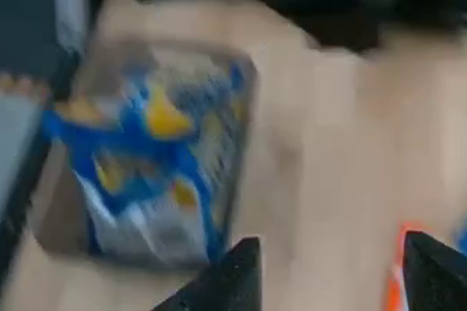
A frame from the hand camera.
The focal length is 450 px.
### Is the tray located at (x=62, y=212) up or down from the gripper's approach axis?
down

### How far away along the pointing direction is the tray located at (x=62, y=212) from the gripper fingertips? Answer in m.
0.279 m

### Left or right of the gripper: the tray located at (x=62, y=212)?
left

